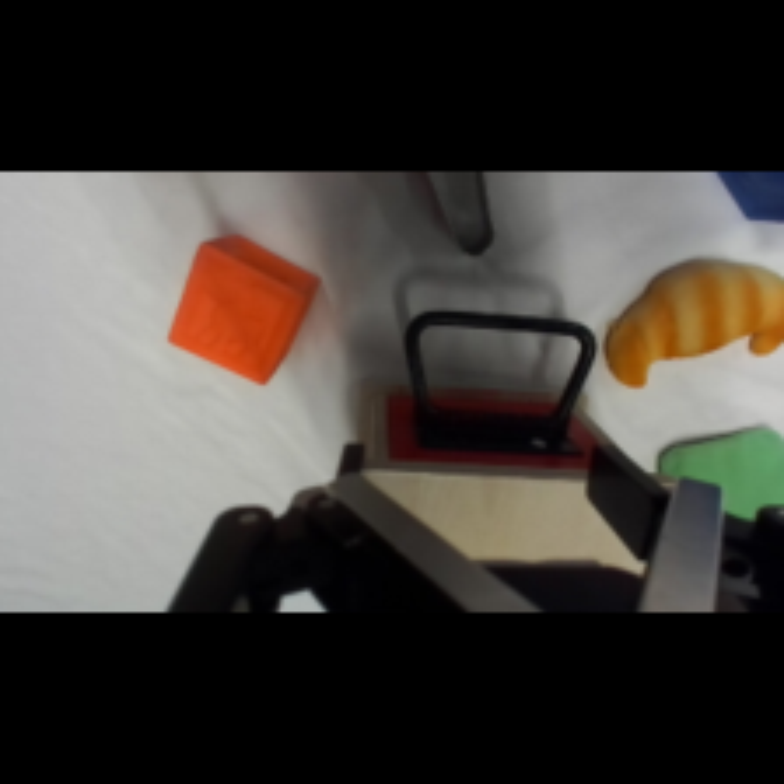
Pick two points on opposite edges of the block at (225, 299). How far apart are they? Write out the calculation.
Actual span ≈ 5.7 cm
Opposite edges: (186, 281), (294, 331)
Apparent span = √((294 − 186)² + (331 − 281)²) = 119 px
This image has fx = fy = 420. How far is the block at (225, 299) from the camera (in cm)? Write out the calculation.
Distance from the camera = focal length × actual span / apparent span = 420 × 5.7 / 119 = 20.1 cm
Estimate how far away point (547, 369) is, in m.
0.286
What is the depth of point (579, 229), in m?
0.252
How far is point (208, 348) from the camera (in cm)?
22.4
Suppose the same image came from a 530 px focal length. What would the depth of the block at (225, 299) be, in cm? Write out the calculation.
Distance from the camera = focal length × actual span / apparent span = 530 × 5.7 / 119 = 25.4 cm
